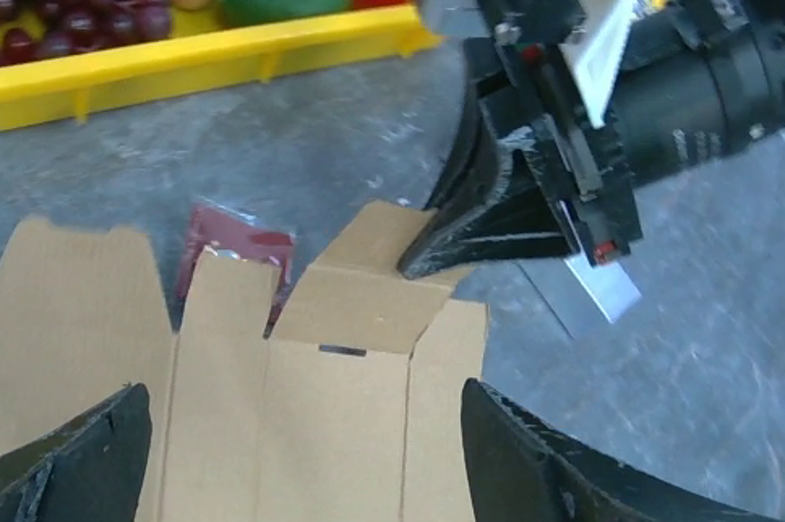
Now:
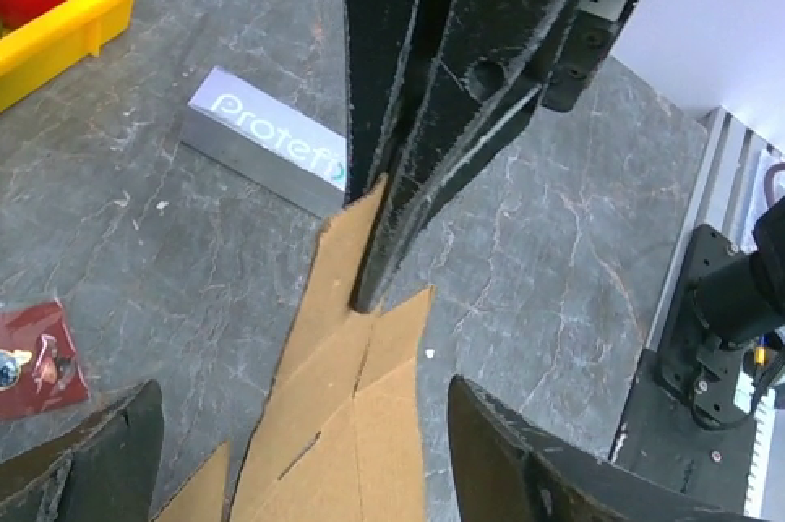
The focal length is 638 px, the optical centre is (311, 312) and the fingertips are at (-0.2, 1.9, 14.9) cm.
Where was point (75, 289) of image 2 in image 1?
[309, 234]
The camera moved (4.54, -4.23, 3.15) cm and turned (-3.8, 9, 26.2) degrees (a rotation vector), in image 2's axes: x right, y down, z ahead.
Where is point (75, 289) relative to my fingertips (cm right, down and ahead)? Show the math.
In image 1: (309, 234)
Lens distortion: small
Without the rotation = (309, 234) rotated by (3.8, -9, -26.2) degrees = (166, 222)
Disparity in x = 166 - 75 = 91 px
Pixels from centre = 166 - 311 = -145 px
Depth = (focal length * move right - pixels from centre * move ahead) / disparity = (638 * 4.54 - (-145) * 3.15) / 91 = (2896.52 - (-456.75)) / 91 = 3353.27 / 91 = 36.8 cm
Right of the camera = (x - centre x) * depth / focal length = (75 - 311) * 36.8 / 638 = -13.6 cm
Down from the camera = (y - centre y) * depth / focal length = (289 - 312) * 36.8 / 638 = -1.3 cm
Offset = (right, down, depth) - fingertips = (-13.6, -1.3, 36.8) - (-0.2, 1.9, 14.9) = (-13.4, -3.2, 21.9) cm
Between the fingers? no
